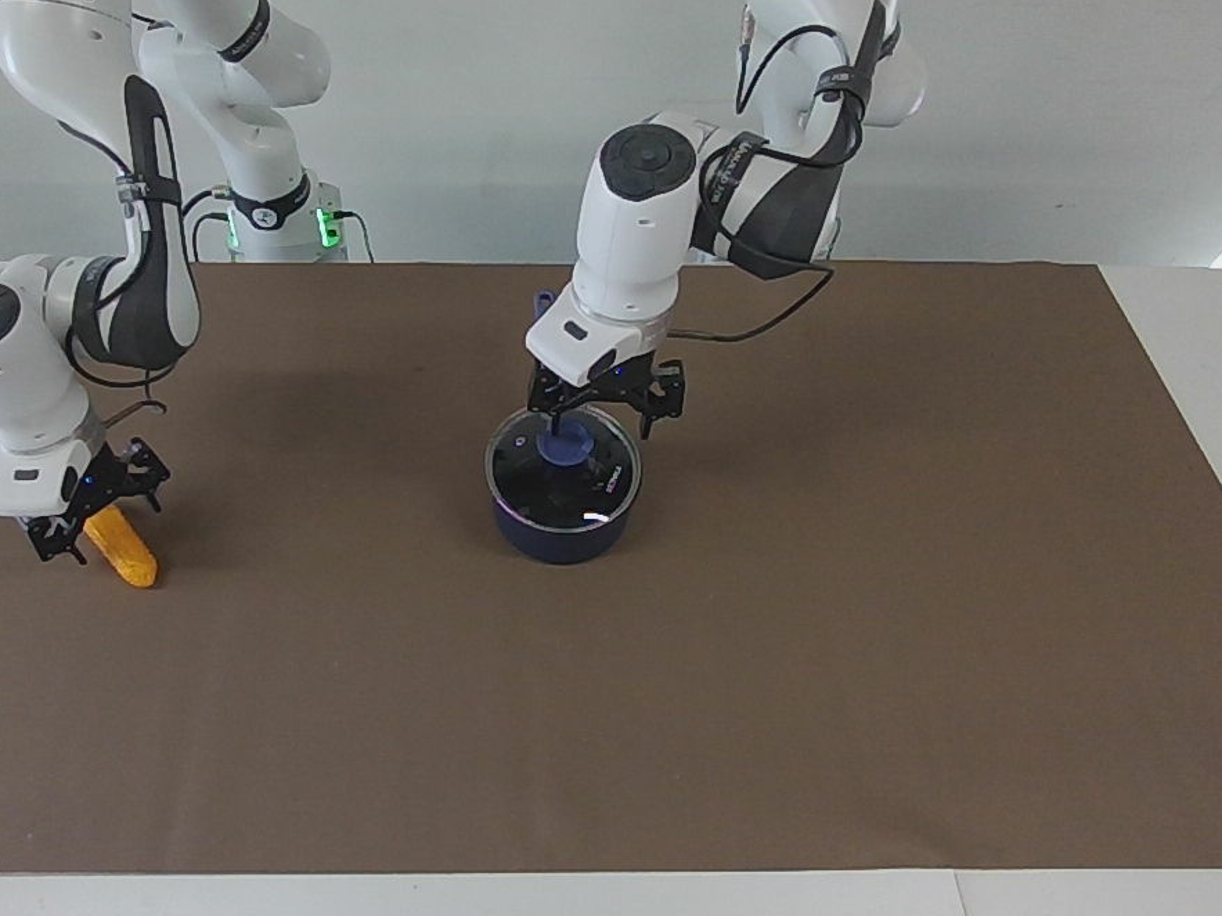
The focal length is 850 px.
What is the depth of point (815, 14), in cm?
69.9
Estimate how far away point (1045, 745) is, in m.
0.85
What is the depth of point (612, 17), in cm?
160.7
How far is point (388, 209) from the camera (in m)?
1.97
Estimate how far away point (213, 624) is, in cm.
91.3
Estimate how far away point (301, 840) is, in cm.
79.0
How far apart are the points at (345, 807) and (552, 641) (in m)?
0.26
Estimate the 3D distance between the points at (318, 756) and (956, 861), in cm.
60.6
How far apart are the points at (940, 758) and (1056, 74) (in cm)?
152.5
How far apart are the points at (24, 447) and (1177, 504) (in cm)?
126.4
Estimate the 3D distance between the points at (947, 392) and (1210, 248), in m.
1.58
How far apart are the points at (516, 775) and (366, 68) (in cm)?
137.8
